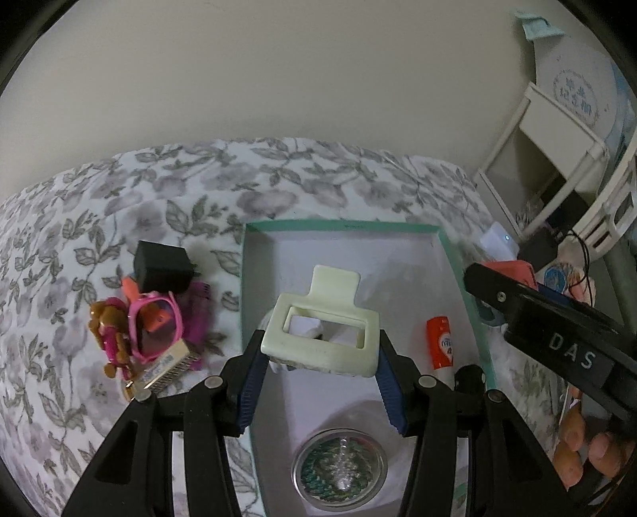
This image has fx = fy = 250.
the teal tray at (411, 278) range from camera: 0.26 m
the surface at (397, 404) camera depth: 0.08 m
the surface at (225, 254) depth estimate: 0.24 m
